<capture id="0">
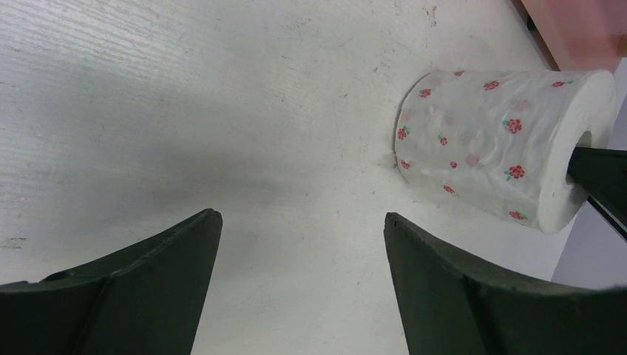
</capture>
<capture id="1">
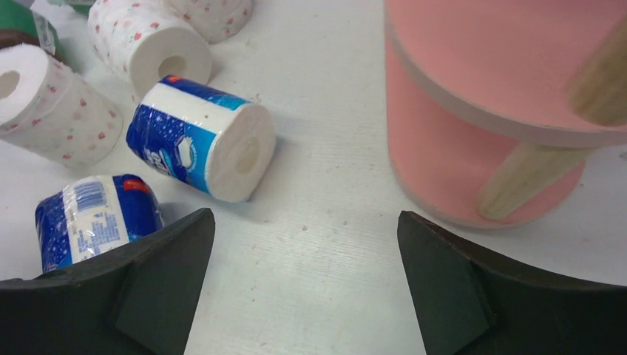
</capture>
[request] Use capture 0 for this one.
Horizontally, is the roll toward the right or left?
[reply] Right
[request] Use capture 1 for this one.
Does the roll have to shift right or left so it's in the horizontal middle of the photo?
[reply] Right
